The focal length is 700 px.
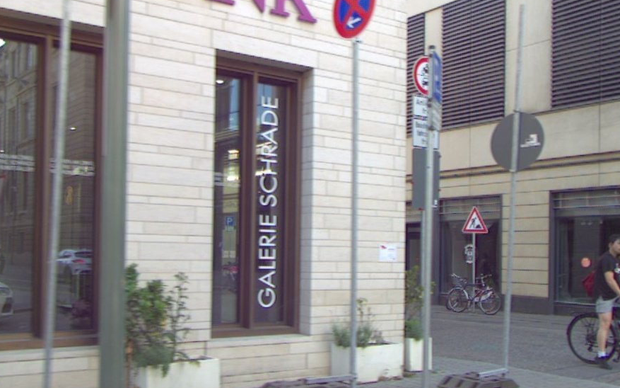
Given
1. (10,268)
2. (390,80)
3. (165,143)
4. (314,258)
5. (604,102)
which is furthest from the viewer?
(604,102)

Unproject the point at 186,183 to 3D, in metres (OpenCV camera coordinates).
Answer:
(-1.31, -0.11, 7.23)

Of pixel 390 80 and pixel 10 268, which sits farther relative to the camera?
pixel 10 268

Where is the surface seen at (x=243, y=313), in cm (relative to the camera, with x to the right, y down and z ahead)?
(-78, 132, 793)

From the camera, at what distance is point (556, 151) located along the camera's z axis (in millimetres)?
20990

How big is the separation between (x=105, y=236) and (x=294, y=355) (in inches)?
152

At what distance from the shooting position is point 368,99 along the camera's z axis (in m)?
8.86

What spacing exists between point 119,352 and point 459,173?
1846 centimetres

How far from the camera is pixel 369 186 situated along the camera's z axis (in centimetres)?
882

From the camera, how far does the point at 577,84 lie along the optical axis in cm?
2059

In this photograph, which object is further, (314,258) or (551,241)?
(551,241)

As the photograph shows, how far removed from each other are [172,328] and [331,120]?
3.10 m

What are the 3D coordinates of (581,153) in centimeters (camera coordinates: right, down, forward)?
(748, -106, 2048)

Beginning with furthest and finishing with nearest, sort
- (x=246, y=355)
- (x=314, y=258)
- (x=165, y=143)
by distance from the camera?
1. (x=314, y=258)
2. (x=246, y=355)
3. (x=165, y=143)

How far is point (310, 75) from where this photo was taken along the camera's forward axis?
27.5ft

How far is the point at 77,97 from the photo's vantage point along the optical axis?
10570 mm

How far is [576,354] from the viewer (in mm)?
10319

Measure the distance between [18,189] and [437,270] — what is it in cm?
1401

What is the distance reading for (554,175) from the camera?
825 inches

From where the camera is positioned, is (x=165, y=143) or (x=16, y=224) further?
(x=16, y=224)

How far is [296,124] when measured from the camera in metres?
8.38

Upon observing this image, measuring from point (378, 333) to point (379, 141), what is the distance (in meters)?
2.30

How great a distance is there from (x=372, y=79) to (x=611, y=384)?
4.49 meters
